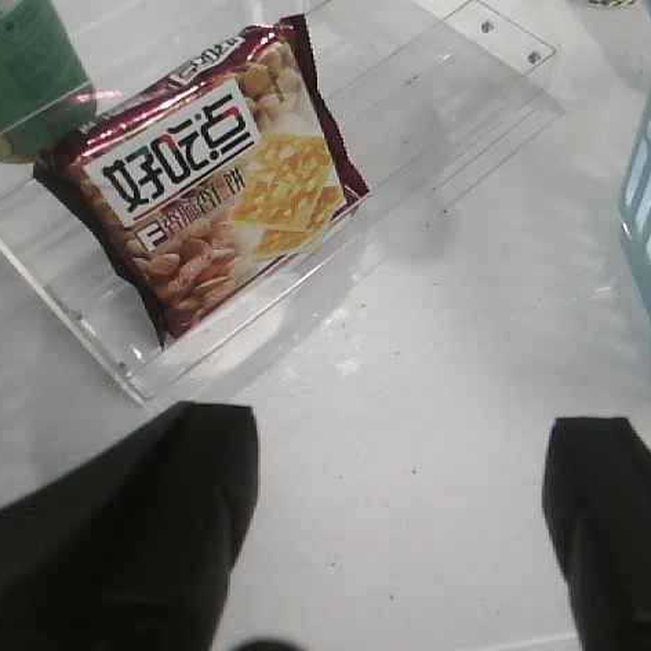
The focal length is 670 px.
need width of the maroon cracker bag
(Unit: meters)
roughly 0.135 m
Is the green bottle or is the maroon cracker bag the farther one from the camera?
the maroon cracker bag
